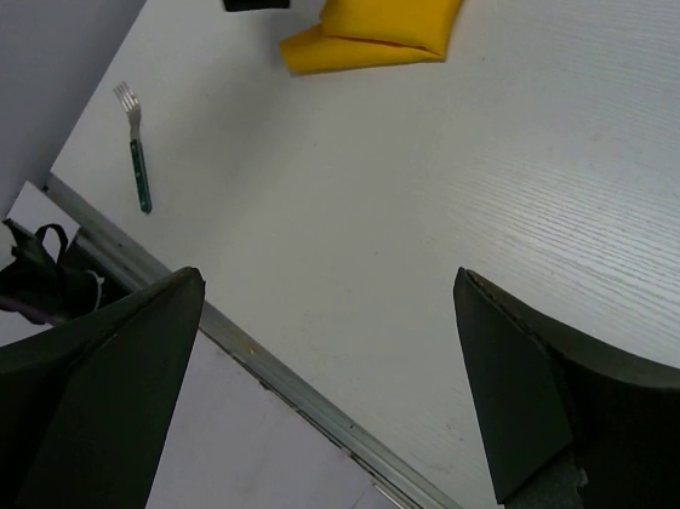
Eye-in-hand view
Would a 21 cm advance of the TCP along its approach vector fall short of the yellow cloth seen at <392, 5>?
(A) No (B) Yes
B
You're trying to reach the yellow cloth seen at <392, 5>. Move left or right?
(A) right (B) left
A
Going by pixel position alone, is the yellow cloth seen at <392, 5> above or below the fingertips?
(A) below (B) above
B
